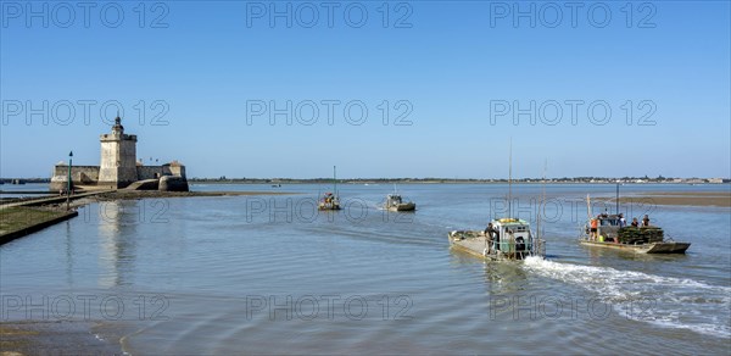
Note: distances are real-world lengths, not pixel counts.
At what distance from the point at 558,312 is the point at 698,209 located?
65529 millimetres

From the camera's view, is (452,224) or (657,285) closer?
(657,285)

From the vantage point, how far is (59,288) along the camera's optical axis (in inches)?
770

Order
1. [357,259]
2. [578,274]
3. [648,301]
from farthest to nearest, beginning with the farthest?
[357,259] → [578,274] → [648,301]

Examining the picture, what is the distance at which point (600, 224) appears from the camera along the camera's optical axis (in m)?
35.0

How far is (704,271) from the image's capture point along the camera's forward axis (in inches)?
1011

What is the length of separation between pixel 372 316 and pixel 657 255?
2046 centimetres

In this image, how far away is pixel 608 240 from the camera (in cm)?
3444

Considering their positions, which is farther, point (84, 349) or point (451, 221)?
point (451, 221)

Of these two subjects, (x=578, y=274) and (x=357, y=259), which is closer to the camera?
(x=578, y=274)

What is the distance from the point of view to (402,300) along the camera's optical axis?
1844cm

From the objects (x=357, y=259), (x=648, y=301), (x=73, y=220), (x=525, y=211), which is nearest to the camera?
(x=648, y=301)

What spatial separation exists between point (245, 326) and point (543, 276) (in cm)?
1313

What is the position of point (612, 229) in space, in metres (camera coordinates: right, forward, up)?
(13.61, 34.66, -2.86)

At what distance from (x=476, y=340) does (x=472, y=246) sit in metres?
16.8

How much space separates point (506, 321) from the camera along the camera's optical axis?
52.4ft

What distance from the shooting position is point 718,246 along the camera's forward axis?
3459cm

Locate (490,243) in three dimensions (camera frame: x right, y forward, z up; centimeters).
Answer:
(574, 2889, -300)

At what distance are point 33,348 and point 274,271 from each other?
12.7 meters

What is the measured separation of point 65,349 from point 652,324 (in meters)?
13.5

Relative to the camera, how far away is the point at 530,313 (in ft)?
55.7

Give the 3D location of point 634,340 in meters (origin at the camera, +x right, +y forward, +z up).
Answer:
(6.04, 14.13, -3.66)

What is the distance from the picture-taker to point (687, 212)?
66688 millimetres
